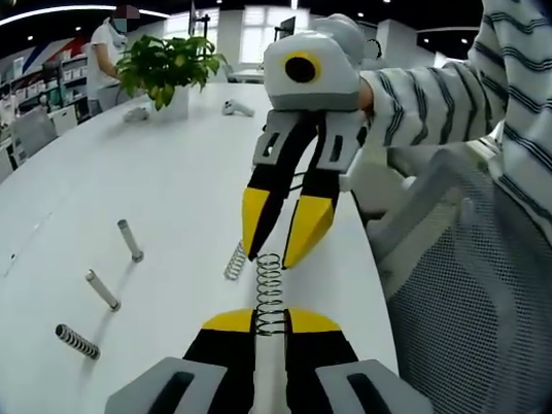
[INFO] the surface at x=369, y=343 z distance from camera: 17.0 cm
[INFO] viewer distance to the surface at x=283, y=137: 16.8 cm
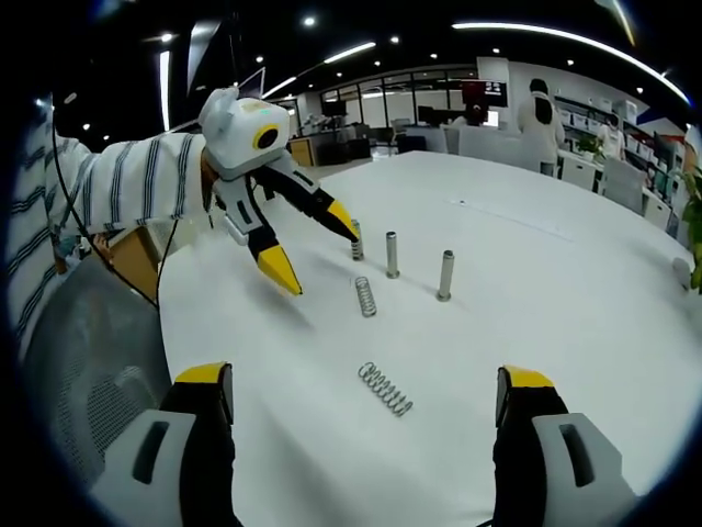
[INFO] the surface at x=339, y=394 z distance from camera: 17.2 cm
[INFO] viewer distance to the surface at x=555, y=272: 24.7 cm
